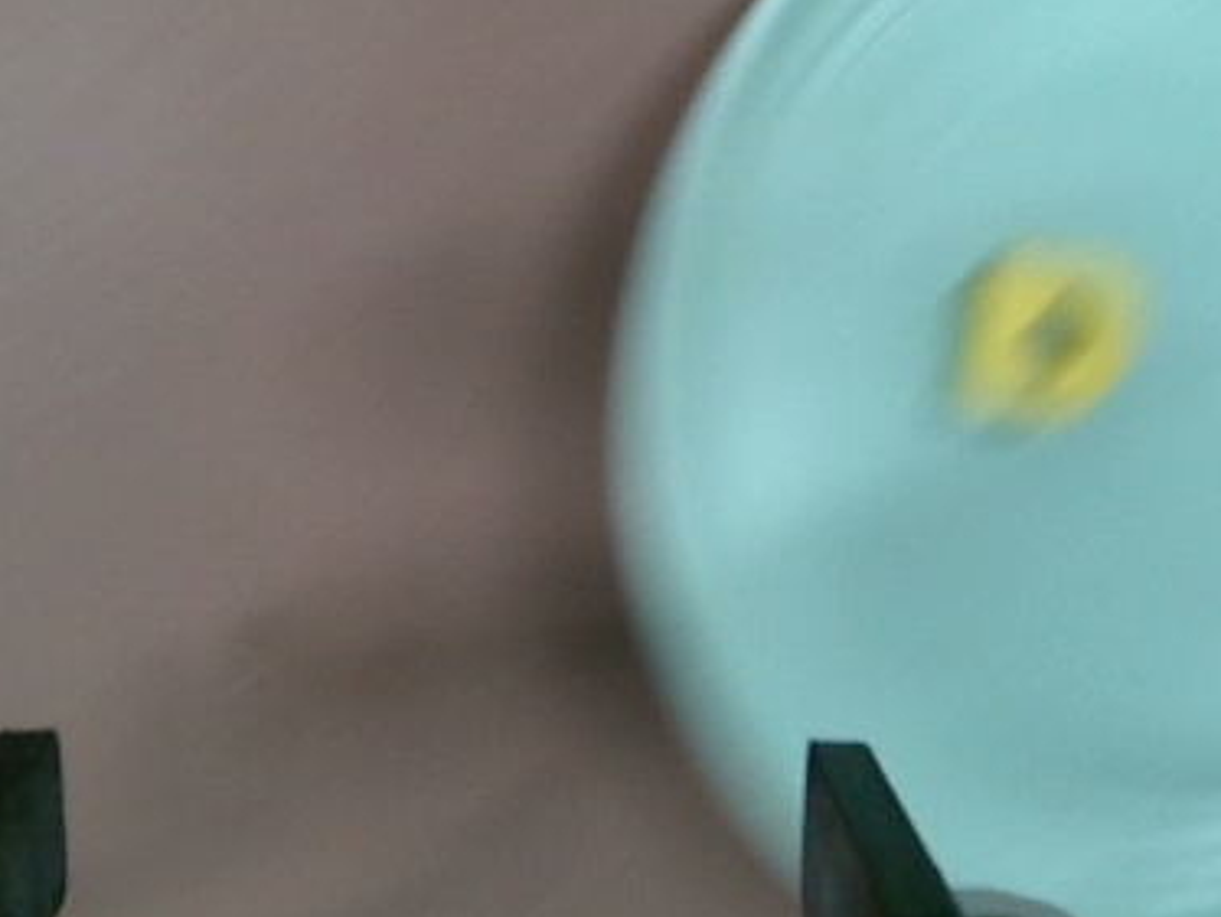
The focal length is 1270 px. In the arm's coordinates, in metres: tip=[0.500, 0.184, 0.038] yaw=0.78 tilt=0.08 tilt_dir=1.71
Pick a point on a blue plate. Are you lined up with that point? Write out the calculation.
Blue plate: pixel (1196, 8)
Spot straight below the gripper: (446, 653)
Gap right in the image ≈ 0.122 m
Gap up in the image ≈ 0.105 m
Image right, in the arm's axes = (cos(yaw), sin(yaw)) = (cos(0.78), sin(0.78)) = (0.711, 0.703)
Image up, in the arm's axes = (-sin(yaw), cos(yaw)) = (-0.703, 0.711)
Move = gap right * image right + gap up * image up = 0.122 * (0.711, 0.703) + 0.105 * (-0.703, 0.711) = (0.013, 0.160) m
Goal = tip + move = (0.500, 0.184) + (0.013, 0.160) = (0.513, 0.344) m
Distance to move = sqrt(0.013^2 + 0.160^2) = 0.161 m
Lined up (within 0.02 m)? 0.161 >= 0.02, so no
